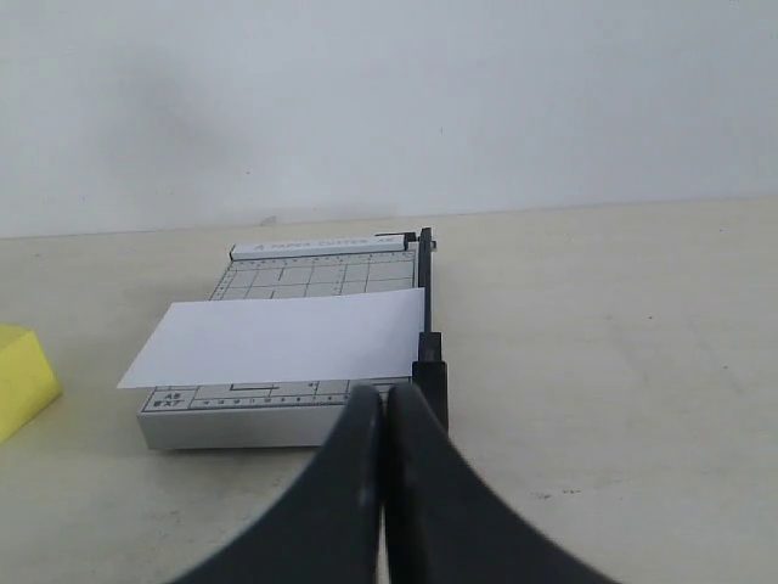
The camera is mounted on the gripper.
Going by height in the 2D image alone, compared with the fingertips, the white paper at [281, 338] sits higher.
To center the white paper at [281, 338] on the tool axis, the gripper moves 7.4 cm to the left and 13.1 cm down.
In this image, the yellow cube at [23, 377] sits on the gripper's left.
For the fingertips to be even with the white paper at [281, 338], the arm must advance 29.3 cm.
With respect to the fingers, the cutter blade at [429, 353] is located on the right.
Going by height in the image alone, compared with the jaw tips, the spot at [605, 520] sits lower.
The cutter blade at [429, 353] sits 36.2 cm from the camera.
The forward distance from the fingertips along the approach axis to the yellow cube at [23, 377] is 28.5 cm.
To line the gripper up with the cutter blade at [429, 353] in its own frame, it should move 2.9 cm to the right and 10.3 cm down.
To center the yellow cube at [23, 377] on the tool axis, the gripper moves 26.0 cm to the left and 15.7 cm down.
